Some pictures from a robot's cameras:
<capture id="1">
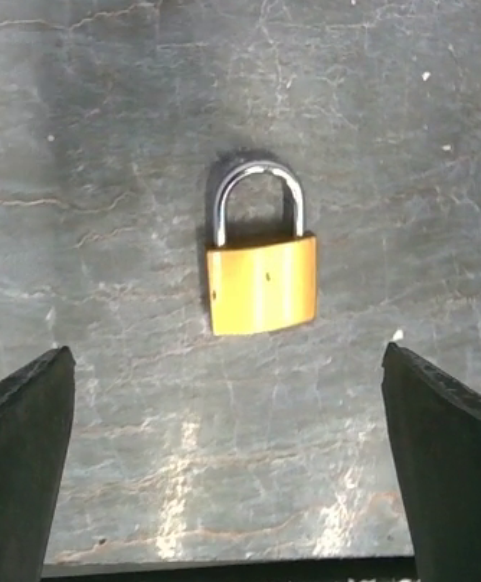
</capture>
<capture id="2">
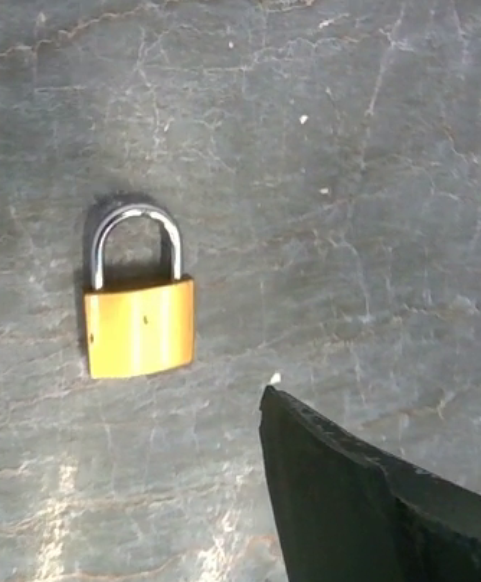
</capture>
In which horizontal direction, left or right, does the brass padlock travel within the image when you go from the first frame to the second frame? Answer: left
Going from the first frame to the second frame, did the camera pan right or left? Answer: right
